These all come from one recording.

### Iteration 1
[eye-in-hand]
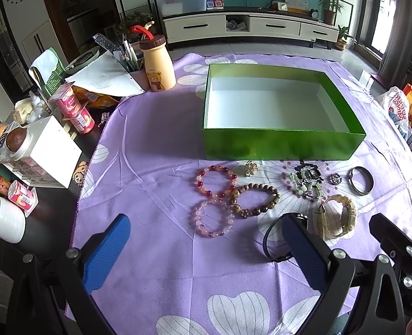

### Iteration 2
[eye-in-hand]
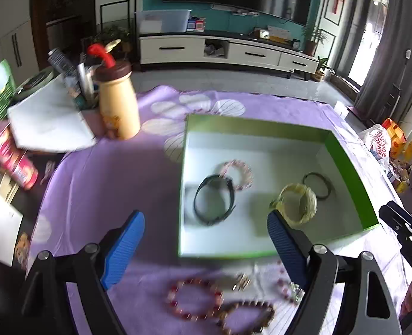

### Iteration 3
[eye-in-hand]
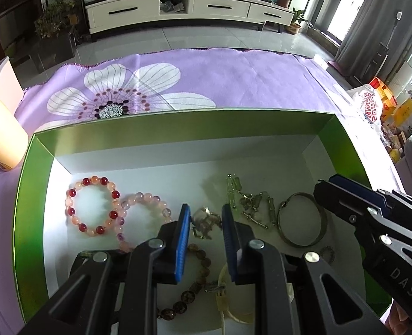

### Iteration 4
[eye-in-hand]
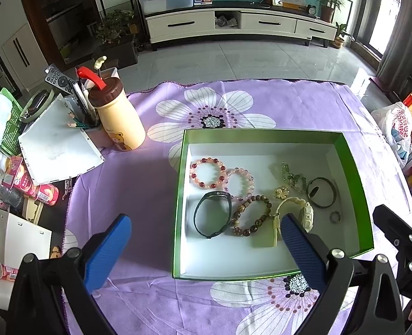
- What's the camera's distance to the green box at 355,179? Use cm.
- Estimated at 22.2 cm.
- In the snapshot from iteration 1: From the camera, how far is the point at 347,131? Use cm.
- That's 27.0 cm.
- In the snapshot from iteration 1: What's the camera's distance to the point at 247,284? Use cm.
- Its depth is about 19.7 cm.
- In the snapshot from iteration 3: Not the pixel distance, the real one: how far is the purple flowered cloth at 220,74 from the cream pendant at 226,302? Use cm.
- They're about 29.2 cm apart.
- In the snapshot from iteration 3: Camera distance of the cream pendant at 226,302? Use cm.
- Close to 10.9 cm.
